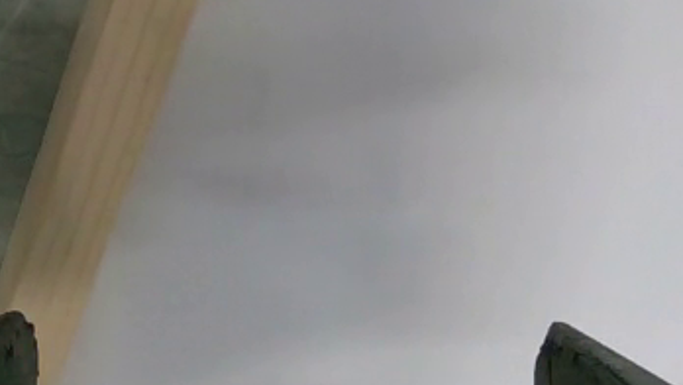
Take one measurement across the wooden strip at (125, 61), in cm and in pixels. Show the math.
Physical size ≈ 1.9 cm
Edges: (75, 43), (169, 77)
Size in the image = √((169 − 75)² + (77 − 43)²) = 100 px
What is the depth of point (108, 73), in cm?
15.9
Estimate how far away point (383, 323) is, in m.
0.241
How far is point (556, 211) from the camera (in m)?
0.241
